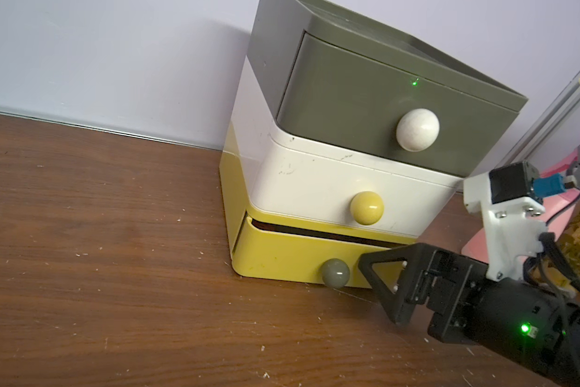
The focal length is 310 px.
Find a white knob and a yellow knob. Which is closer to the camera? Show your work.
White knob: pixel (417, 127), depth ≈ 23.2 cm
Yellow knob: pixel (367, 205), depth ≈ 28.0 cm
Comparison: 23.2 < 28.0
Closer: white knob
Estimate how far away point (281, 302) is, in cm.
32.4
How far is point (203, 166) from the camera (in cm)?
46.2
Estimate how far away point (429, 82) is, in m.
0.231
